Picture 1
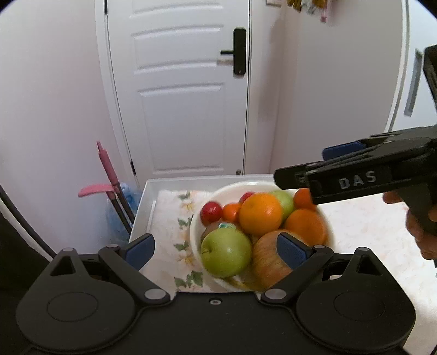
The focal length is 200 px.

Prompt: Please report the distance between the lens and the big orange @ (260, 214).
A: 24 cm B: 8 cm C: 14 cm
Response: A: 24 cm

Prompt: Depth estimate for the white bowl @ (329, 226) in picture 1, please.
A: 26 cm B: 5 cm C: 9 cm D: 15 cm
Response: A: 26 cm

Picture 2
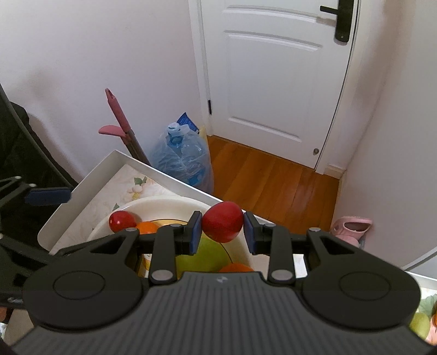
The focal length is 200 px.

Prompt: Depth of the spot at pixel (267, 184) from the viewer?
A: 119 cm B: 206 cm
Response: A: 119 cm

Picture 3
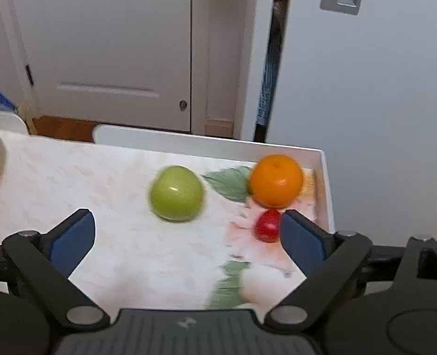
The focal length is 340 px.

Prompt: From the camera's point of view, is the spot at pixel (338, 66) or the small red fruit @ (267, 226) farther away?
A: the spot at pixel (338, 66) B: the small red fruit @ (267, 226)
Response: A: the spot at pixel (338, 66)

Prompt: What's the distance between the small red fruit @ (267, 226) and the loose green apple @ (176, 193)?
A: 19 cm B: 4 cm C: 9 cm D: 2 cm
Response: C: 9 cm

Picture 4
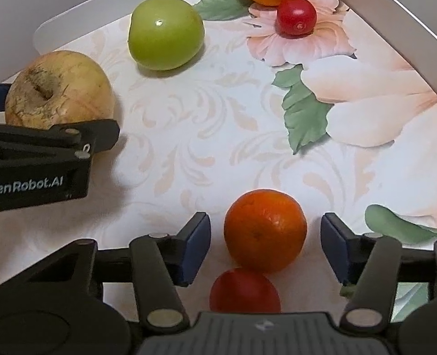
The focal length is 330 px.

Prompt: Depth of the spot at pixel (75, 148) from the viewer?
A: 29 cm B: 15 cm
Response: B: 15 cm

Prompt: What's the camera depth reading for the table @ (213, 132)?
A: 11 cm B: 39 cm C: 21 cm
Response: C: 21 cm

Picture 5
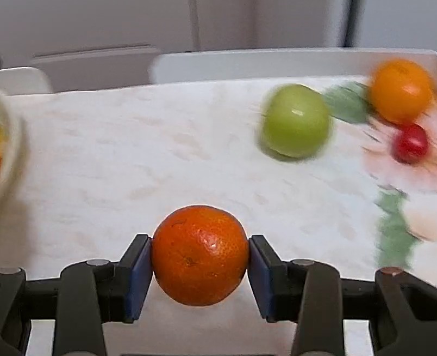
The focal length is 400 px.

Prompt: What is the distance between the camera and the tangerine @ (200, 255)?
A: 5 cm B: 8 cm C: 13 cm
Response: C: 13 cm

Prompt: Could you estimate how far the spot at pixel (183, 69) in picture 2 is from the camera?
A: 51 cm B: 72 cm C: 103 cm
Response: C: 103 cm

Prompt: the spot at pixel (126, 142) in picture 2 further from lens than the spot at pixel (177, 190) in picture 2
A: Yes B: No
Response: A: Yes

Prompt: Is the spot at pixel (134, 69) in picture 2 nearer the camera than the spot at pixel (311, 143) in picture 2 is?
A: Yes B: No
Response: A: Yes

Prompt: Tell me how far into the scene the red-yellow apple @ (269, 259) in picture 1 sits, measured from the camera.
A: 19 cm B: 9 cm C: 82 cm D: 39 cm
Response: A: 19 cm

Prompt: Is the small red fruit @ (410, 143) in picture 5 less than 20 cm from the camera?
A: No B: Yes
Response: A: No

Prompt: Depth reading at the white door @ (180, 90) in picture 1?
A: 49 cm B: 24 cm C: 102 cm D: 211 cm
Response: C: 102 cm

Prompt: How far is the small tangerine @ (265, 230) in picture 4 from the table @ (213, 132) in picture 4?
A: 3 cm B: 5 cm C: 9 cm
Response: C: 9 cm

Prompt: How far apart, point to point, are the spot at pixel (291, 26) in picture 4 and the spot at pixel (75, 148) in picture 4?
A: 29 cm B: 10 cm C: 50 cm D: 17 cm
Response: D: 17 cm

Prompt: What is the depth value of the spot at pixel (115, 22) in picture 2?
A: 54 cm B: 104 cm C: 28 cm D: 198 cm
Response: A: 54 cm

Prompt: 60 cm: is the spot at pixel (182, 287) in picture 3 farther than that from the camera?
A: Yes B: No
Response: B: No

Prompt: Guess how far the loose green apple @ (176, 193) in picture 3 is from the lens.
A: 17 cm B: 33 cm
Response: B: 33 cm

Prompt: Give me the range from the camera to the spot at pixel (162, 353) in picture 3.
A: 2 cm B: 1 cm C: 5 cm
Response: C: 5 cm

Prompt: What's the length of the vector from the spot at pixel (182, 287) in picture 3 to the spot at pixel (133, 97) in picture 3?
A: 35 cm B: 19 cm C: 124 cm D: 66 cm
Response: C: 124 cm

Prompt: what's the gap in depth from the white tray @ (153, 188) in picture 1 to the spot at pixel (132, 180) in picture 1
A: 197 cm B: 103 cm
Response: B: 103 cm

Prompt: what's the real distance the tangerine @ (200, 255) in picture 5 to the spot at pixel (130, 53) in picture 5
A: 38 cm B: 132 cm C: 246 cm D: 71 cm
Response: B: 132 cm

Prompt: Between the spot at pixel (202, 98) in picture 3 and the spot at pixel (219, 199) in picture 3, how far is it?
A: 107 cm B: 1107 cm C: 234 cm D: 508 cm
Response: A: 107 cm

